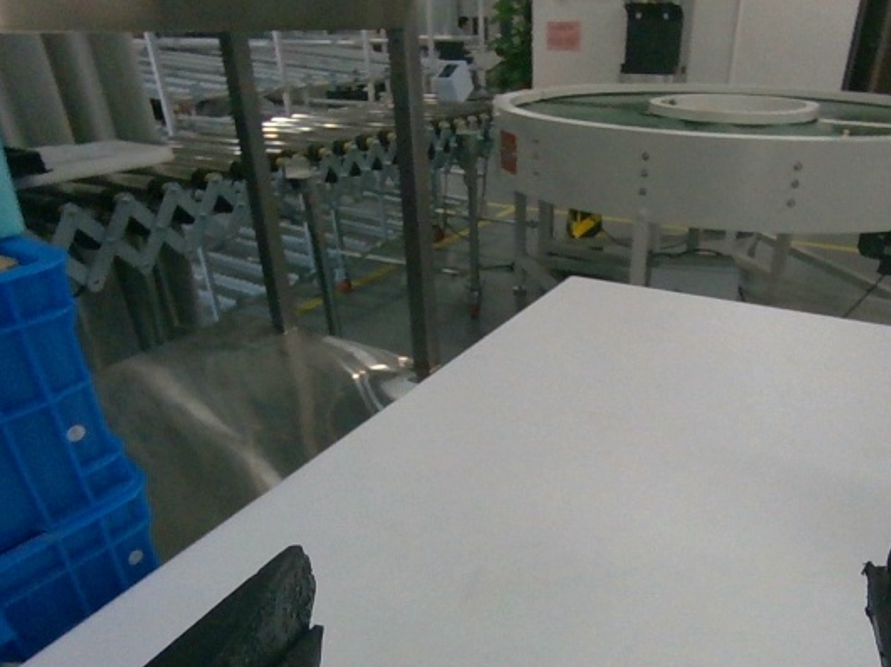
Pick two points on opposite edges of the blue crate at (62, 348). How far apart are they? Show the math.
Real size ≈ 17.0 cm
Edge pixels: (62, 252), (62, 523)
Size in the image = 523 - 252 = 271 px
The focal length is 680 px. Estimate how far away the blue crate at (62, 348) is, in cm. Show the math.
Depth = focal length × real size / size in the image = 680 × 17.0 / 271 = 42.7 cm
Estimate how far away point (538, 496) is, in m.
0.547
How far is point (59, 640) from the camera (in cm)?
41.1
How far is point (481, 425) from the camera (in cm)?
64.6
